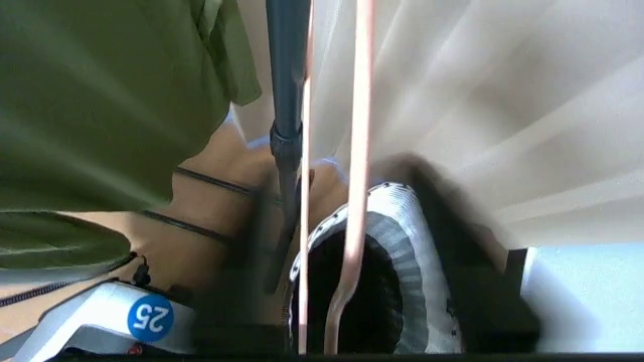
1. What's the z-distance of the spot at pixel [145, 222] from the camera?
I'd say 99.8 cm.
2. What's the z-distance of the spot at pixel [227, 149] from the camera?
I'd say 106.1 cm.
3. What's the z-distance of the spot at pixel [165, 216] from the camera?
I'd say 101.0 cm.
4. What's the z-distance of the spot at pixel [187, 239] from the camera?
I'd say 100.5 cm.
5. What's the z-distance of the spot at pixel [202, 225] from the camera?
I'd say 101.9 cm.
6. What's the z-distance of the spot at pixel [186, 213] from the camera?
I'd say 101.9 cm.
